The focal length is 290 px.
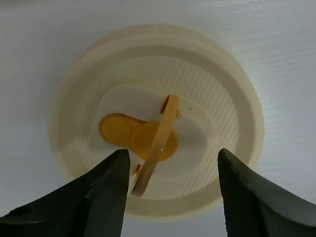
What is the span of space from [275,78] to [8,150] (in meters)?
0.163

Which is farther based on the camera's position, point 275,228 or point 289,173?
point 289,173

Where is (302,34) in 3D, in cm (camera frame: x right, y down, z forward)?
(7.4, -4.3, 14.7)

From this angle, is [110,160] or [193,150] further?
[193,150]

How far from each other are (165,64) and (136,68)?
0.047 feet

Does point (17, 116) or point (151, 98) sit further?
point (17, 116)

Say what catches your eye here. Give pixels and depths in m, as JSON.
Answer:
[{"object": "cream lid", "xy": [151, 62], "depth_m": 0.144}]

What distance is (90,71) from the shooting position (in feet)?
0.470

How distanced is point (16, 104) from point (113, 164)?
81mm

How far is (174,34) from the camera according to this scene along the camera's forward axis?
135mm

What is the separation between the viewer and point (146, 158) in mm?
154

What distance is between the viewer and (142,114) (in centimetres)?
15.1

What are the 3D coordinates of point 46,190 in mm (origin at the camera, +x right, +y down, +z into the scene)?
(-73, 47, 195)

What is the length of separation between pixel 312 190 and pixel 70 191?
16.5 centimetres

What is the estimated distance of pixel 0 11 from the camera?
146 millimetres

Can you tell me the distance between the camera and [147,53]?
141mm

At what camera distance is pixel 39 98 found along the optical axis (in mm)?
166

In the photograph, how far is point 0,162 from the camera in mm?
186
